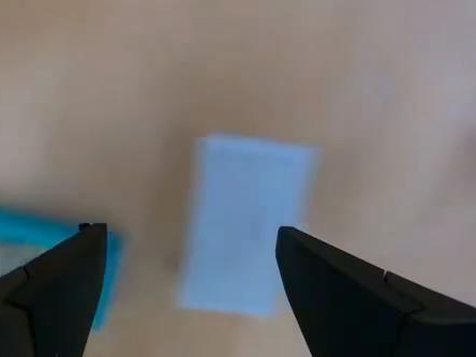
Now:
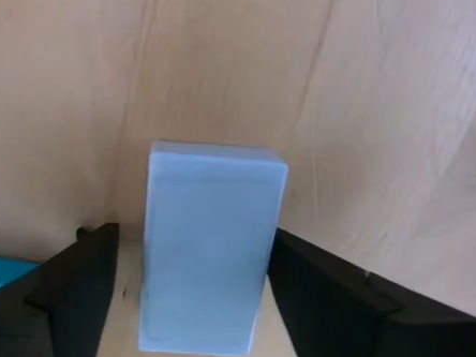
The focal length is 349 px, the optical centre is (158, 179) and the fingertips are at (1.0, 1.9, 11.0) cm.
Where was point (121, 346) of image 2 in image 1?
[162, 306]
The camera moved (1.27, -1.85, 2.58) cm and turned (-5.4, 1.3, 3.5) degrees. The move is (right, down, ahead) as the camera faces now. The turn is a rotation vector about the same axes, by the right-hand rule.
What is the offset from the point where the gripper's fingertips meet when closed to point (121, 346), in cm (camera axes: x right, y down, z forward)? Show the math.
Same point in image 1: (162, 306)
Lens distortion: small
Without the rotation = (162, 306) rotated by (5.4, -1.3, -3.5) degrees = (161, 270)
Parallax in y = 270 − 346 = -76 px
Pixels from centre = 270 − 179 = 91 px
Depth = (focal length × move down − pixels from centre × move ahead) / parallax = (349 × (-1.85) − 91 × 2.58) / (-76) = (-645.65 − 234.78) / (-76) = -880.43 / (-76) = 11.6 cm
Right of the camera = (x − centre x) × depth / focal length = (121 − 158) × 11.6 / 349 = -1.2 cm
Down from the camera = (y − centre y) × depth / focal length = (346 − 179) × 11.6 / 349 = 5.6 cm
From the fingertips = (right, down, depth) − fingertips = (-1.2, 5.6, 11.6) − (1.0, 1.9, 11.0) = (-2.2, 3.7, 0.6) cm
If I closed now, would that point be between the fingertips? no
